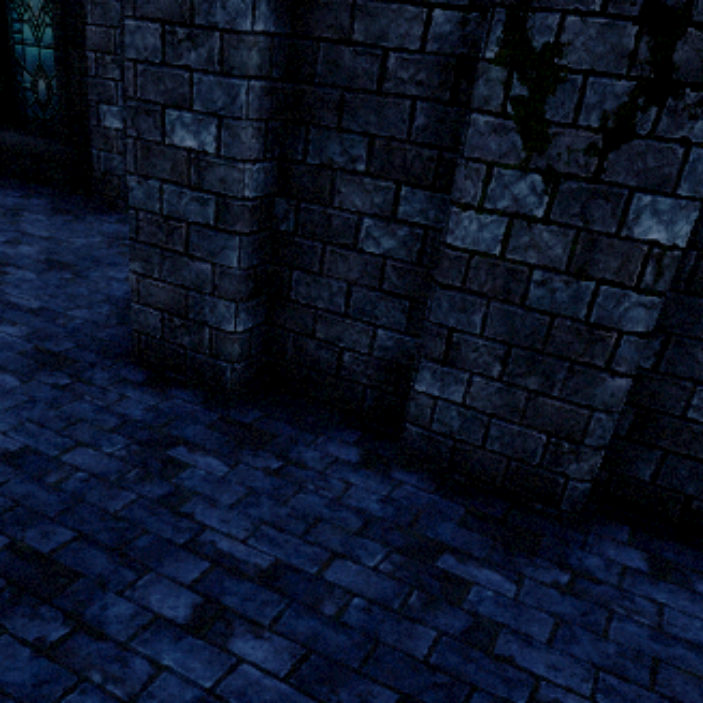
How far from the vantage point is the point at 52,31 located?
826cm

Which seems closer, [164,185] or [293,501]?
[293,501]

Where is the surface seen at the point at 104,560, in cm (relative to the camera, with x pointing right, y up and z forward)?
(-102, -85, 265)

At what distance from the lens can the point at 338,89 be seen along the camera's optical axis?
3.72 m

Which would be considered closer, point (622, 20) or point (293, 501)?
point (622, 20)

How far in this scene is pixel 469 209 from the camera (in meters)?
3.29

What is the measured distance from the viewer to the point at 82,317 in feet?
16.7

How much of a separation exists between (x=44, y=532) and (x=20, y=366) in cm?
175

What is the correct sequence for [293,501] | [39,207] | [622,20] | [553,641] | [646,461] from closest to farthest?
[553,641] < [622,20] < [293,501] < [646,461] < [39,207]

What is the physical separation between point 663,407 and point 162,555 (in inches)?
96.1

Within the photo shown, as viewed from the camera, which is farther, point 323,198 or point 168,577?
point 323,198

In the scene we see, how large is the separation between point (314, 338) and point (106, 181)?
5.27 metres

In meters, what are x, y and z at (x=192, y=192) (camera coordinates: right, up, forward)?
(-0.89, 0.84, 3.91)

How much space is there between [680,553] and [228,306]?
2691 mm

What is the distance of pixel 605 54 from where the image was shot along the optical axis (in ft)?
9.61

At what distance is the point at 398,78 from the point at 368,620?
2.53 meters

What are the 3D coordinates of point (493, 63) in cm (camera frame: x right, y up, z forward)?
(56, 113, 311)

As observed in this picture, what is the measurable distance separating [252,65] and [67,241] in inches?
160

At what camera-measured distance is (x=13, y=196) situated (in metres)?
8.39

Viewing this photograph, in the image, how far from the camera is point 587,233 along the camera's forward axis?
3.10m

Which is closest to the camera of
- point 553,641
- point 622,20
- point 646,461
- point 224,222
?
point 553,641

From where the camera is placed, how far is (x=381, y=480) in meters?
3.55

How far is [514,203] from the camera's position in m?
3.20
